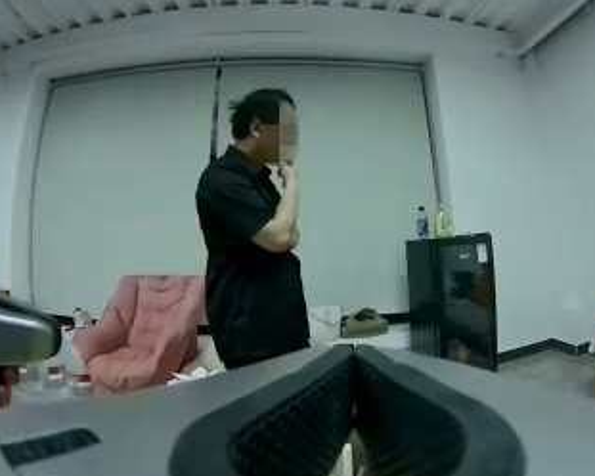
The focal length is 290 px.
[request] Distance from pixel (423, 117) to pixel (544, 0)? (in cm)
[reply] 152.9
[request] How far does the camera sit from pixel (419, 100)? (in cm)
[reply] 213.4
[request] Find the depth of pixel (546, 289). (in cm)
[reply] 185.7
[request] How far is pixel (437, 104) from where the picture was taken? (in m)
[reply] 1.966
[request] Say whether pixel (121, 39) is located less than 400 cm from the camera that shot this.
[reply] yes
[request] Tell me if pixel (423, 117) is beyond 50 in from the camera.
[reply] yes
